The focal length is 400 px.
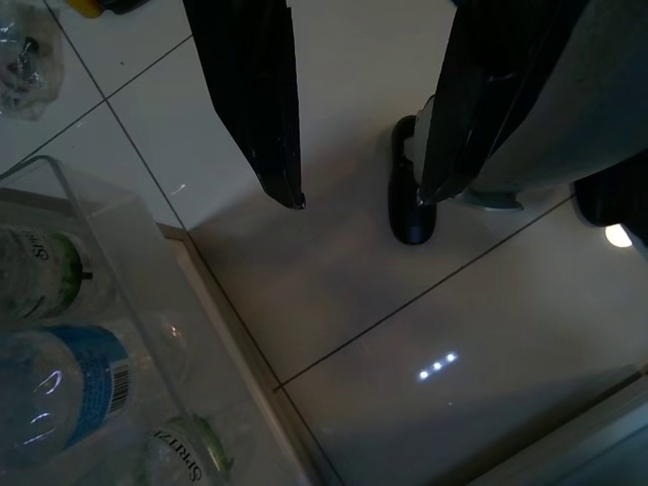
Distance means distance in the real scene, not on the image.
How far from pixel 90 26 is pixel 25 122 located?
0.653 ft

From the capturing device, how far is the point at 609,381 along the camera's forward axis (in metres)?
0.59

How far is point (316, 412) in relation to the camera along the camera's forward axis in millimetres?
633

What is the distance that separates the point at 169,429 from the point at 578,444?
523 millimetres

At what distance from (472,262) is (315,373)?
30.3cm

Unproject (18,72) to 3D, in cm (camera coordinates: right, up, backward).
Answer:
(-49.8, 29.5, -65.0)

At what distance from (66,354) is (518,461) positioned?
1.943 ft

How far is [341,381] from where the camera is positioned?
2.076 ft

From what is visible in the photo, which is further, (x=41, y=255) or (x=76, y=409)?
(x=41, y=255)

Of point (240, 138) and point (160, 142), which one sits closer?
point (240, 138)

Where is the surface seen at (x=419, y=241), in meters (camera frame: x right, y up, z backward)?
(0.150, 0.015, -0.614)

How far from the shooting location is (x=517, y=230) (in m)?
0.62

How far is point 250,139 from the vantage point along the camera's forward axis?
8.0cm

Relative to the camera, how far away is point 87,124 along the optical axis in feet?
2.22

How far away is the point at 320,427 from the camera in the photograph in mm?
631

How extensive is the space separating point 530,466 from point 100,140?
2.698ft

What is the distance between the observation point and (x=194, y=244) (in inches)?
25.95

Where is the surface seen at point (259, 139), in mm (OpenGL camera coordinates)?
(-13, 23, -80)

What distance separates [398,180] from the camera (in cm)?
61.2

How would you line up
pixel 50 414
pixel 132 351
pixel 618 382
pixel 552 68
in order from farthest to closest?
pixel 618 382
pixel 132 351
pixel 50 414
pixel 552 68

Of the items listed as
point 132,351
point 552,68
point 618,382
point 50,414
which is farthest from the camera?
point 618,382

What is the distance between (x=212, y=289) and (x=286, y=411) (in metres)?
0.23
